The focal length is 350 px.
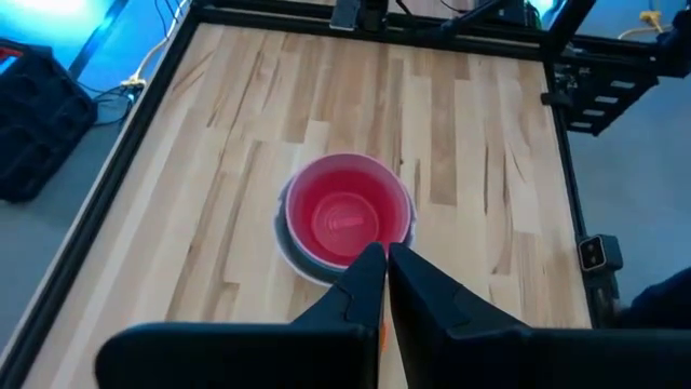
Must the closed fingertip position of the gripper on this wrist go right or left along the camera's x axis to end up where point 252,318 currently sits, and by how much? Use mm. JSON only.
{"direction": "left", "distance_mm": 141}

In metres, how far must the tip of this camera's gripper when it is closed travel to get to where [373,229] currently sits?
0.37

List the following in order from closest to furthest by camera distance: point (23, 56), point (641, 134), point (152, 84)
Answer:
point (152, 84) < point (23, 56) < point (641, 134)

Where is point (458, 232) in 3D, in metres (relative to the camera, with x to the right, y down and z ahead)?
(0.170, 0.054, 0.540)

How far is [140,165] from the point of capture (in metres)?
0.57

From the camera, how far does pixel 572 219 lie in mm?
559

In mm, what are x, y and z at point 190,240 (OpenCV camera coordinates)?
(-235, 63, 517)

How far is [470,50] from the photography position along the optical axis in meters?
0.73

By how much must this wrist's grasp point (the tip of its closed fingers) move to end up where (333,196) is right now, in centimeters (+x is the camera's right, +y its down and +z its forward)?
(-3.2, -2.2, 37.4)

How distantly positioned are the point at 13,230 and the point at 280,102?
1.42 metres

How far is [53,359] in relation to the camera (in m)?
0.44

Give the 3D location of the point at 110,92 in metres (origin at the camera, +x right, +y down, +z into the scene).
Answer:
(-1.154, -0.512, 1.677)

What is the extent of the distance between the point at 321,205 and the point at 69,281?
1.197 feet

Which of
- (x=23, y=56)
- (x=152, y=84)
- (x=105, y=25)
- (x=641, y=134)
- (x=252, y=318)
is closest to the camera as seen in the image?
(x=252, y=318)

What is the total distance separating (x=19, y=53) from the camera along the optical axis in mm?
1264

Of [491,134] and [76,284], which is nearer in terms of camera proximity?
[76,284]

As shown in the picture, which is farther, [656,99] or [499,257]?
[656,99]

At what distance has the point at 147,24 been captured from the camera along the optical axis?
2.03 meters

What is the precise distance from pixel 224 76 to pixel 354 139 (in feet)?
0.95

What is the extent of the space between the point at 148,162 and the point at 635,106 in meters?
2.33

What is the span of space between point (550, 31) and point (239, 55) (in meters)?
0.62

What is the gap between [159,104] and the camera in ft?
2.07

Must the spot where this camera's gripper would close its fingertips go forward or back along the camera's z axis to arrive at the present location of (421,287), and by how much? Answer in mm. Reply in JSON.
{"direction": "back", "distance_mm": 36}

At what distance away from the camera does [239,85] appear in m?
0.66

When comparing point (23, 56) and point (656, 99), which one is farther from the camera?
point (656, 99)

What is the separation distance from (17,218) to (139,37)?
46.17 inches

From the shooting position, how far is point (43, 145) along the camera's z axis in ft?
4.54
